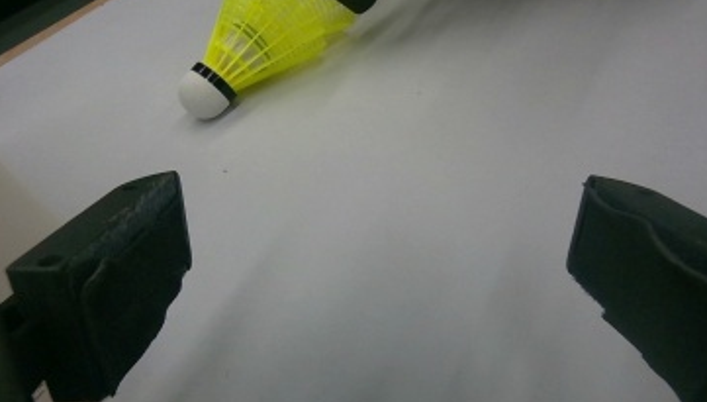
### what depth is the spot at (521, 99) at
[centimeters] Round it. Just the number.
20

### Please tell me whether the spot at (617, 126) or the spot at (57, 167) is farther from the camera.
spot at (57, 167)

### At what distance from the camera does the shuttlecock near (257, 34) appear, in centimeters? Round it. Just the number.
22

